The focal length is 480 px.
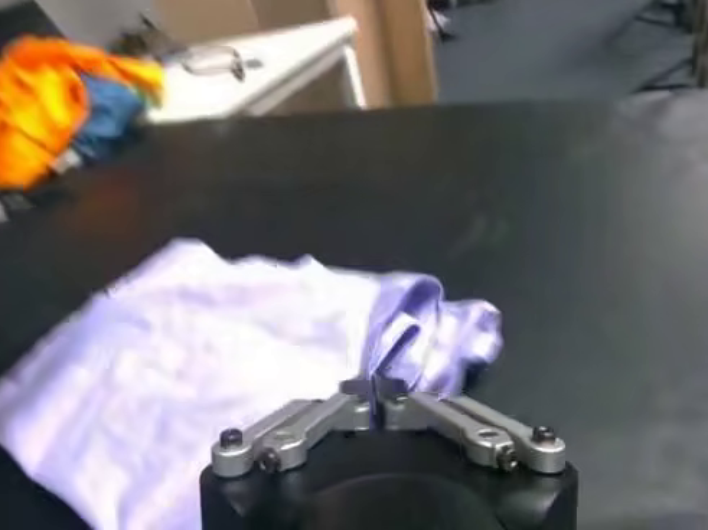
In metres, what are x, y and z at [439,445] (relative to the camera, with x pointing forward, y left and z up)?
(0.162, -0.029, -0.062)

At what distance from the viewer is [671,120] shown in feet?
1.37

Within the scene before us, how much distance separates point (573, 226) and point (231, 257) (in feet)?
0.98

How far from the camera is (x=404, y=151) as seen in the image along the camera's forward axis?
528 mm

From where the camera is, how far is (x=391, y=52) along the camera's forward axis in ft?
7.31

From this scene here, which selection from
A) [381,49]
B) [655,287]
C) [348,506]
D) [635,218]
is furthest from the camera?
[381,49]

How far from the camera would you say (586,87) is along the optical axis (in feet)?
8.37

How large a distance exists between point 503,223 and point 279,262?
7.58 inches

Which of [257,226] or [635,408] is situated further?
[257,226]

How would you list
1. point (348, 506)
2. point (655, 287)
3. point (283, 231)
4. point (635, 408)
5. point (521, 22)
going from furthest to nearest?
point (521, 22)
point (283, 231)
point (655, 287)
point (635, 408)
point (348, 506)

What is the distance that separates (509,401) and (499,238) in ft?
0.48

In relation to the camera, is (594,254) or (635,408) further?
(594,254)

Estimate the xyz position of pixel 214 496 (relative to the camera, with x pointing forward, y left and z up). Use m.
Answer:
(0.139, 0.042, -0.069)

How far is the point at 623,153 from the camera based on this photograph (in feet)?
1.31

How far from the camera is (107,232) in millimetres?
599

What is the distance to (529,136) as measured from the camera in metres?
0.47

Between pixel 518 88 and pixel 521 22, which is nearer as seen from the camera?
pixel 518 88

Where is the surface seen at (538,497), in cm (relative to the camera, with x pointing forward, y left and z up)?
(13.4, -5.3, -6.7)

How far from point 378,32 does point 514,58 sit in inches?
61.64

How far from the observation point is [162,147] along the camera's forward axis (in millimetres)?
839

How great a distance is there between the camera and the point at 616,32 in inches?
122.46

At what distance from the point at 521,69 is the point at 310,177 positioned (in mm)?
2965

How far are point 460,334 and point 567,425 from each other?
67 millimetres
